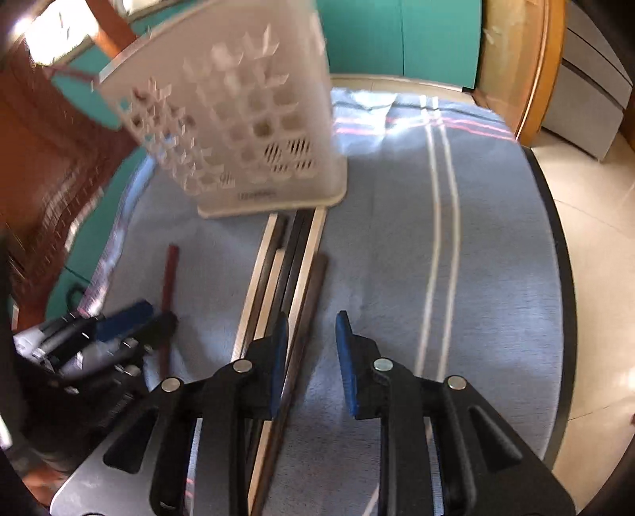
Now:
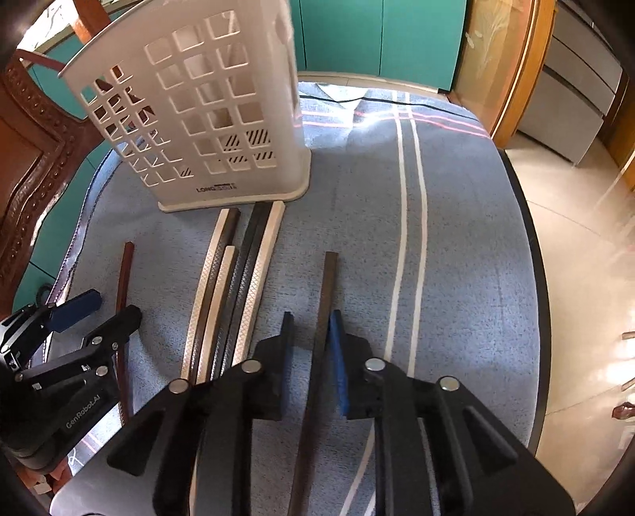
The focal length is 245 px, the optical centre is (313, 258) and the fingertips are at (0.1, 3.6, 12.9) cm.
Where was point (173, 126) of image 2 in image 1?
[213, 134]
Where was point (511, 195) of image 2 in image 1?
[537, 198]
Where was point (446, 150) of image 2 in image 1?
[474, 156]
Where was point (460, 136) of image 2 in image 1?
[488, 141]
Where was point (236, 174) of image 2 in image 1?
[277, 181]
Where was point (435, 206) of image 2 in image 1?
[466, 211]
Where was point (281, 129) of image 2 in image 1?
[319, 138]
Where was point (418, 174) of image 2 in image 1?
[450, 179]
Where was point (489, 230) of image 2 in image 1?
[516, 233]
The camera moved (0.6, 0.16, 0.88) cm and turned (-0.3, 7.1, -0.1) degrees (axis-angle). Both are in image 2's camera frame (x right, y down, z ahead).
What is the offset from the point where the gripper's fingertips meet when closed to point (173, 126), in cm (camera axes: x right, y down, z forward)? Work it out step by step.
Match in image 1: (213, 134)
Lens distortion: too large to triangulate
Depth ≈ 11.2 cm
Right of the camera ≈ -8.4 cm
Down from the camera ≈ -7.9 cm
Offset = (right, down, depth) − fingertips = (-8.4, -7.9, 11.2) − (0.1, 3.6, 12.9) = (-8.5, -11.5, -1.7) cm
Between the fingers? no
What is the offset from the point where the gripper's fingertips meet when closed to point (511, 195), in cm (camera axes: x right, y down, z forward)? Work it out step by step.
Match in image 1: (537, 198)
Lens distortion: too large to triangulate
Depth ≈ 14.0 cm
Right of the camera ≈ 15.5 cm
Down from the camera ≈ -5.0 cm
Offset = (right, down, depth) − fingertips = (15.5, -5.0, 14.0) − (0.1, 3.6, 12.9) = (15.4, -8.6, 1.1) cm
Between the fingers? no
